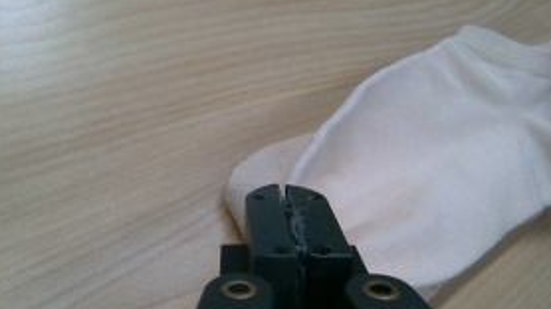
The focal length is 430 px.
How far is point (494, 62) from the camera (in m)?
0.191
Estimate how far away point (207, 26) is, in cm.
20.5
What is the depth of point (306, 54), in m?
0.221
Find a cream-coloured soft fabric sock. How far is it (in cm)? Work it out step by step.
Position in the image: (454, 147)
Edge pixels: (371, 76), (482, 252)
Span in the image = sqrt((482 - 371)^2 + (252 - 76)^2) = 208 px
True span: about 8.2 cm
Depth = focal length * true span / span in the image = 430 * 8.2 / 208 = 17.0 cm
